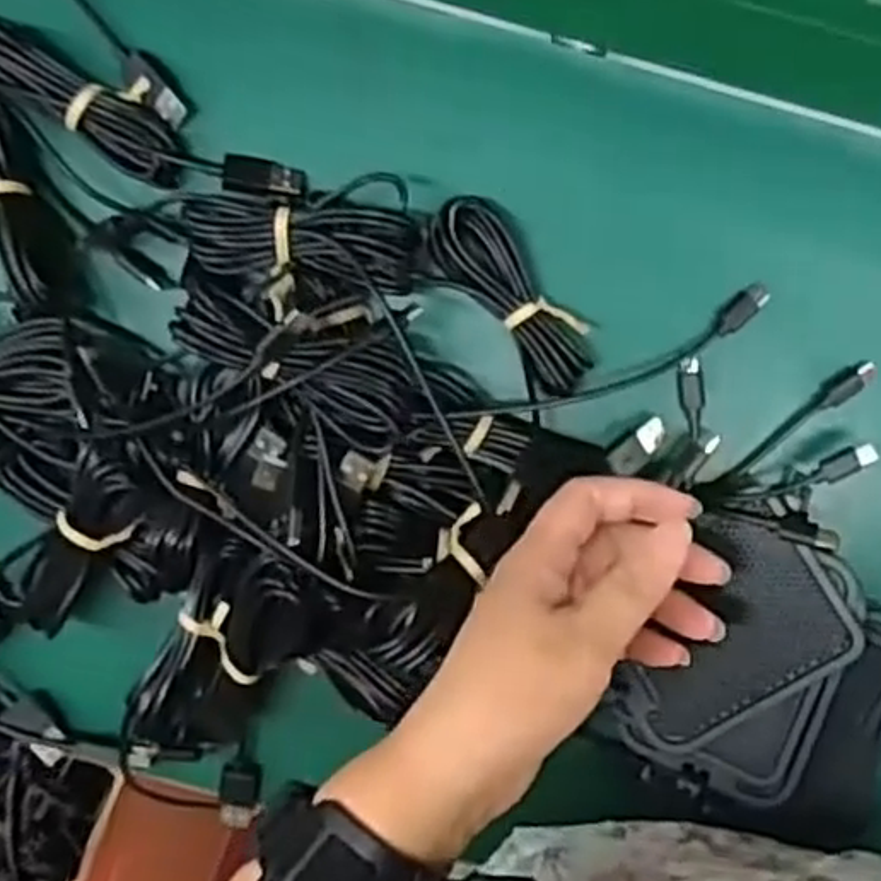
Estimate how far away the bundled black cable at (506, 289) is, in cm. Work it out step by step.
Edges: (439, 207), (586, 373)
Physical span: about 9.1 cm
Span in pixels = sqrt((586 - 439)^2 + (373 - 207)^2) = 222 px
Focal length: about 1090 px
Depth = focal length * physical span / span in pixels = 1090 * 9.1 / 222 = 44.7 cm
